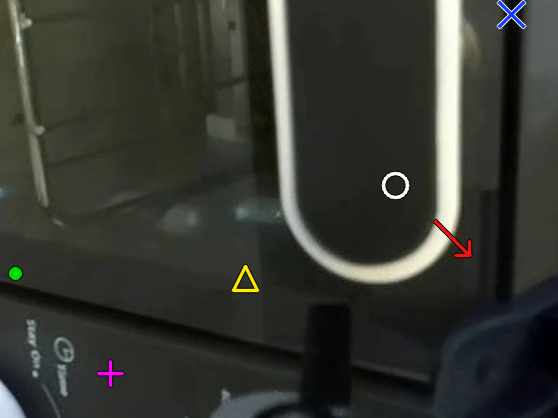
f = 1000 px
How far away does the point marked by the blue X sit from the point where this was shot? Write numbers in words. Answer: Fifteen centimetres
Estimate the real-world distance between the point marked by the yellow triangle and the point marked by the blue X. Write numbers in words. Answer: Eight centimetres
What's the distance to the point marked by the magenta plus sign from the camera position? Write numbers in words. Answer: Twenty-two centimetres
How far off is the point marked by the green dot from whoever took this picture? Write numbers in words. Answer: Twenty-three centimetres
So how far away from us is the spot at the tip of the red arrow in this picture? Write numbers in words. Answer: Seventeen centimetres
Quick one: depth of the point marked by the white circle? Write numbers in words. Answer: Thirteen centimetres
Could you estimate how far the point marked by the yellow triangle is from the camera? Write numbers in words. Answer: Twenty centimetres
